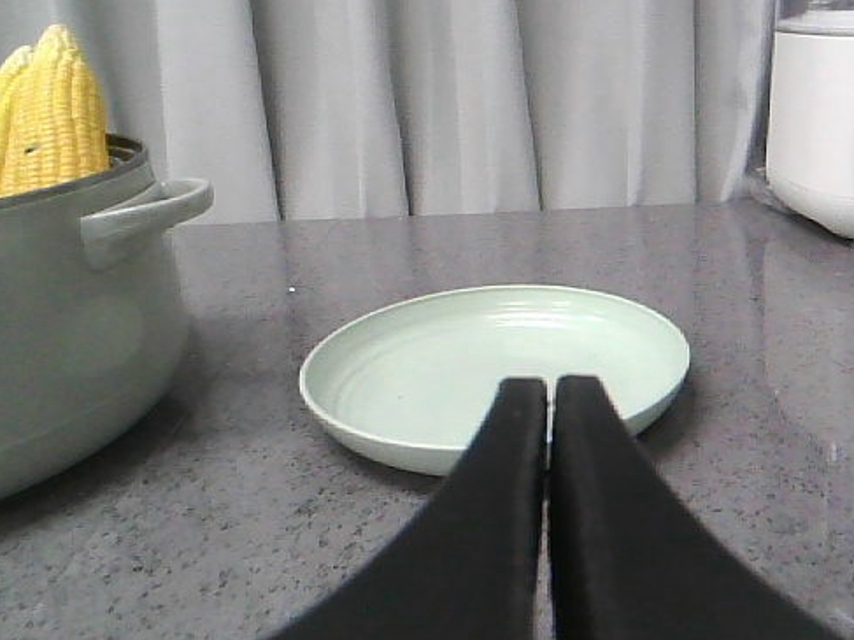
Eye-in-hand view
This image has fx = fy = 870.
1. Give the along-axis distance from the fingertip plane to the white plate. Roughly is fine. Spell it out.
twelve inches
2. Give the along-axis distance from the fingertip plane to the pot. Roughly is fine. Spell it out.
nine inches
3. Relative to the TCP, is the pot off to the right? Write 1 for yes and 0 for no.
0
4. What left-right shift would put the TCP in line with the white plate? Roughly is fine. Spell it out.
left: three inches
